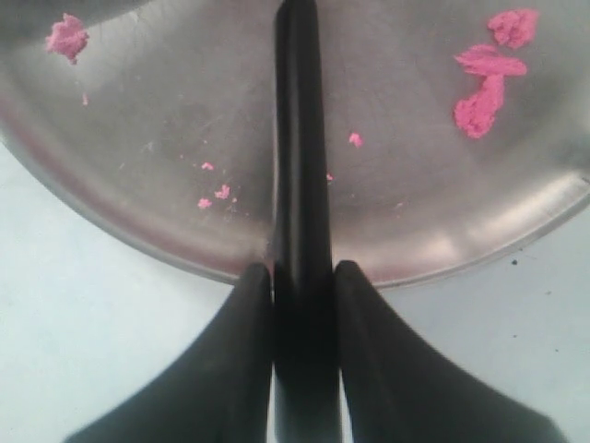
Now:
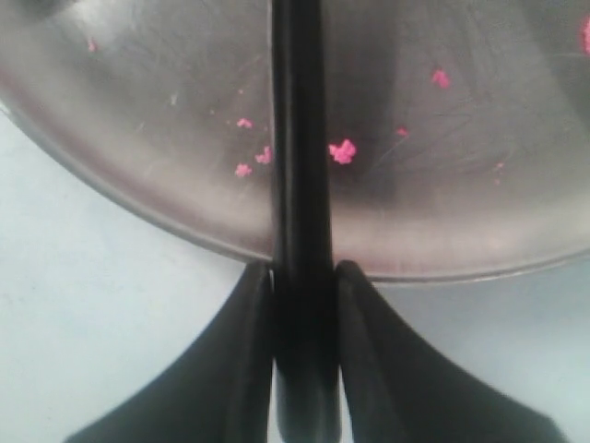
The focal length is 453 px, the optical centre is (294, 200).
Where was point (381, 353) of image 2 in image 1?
on the gripper
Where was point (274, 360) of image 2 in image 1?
on the gripper
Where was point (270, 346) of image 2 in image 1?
on the gripper
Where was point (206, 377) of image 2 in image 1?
on the gripper
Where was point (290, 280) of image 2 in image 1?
on the gripper
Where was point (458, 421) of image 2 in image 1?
on the gripper
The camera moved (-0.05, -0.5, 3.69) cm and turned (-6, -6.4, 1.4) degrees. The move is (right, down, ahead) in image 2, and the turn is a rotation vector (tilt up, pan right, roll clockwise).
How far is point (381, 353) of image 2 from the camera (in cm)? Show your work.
Same point in image 1: it moves with the camera, so can't triangulate
Depth ≈ 7.6 cm
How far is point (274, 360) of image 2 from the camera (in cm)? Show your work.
Same point in image 1: it moves with the camera, so can't triangulate
Depth ≈ 7.8 cm
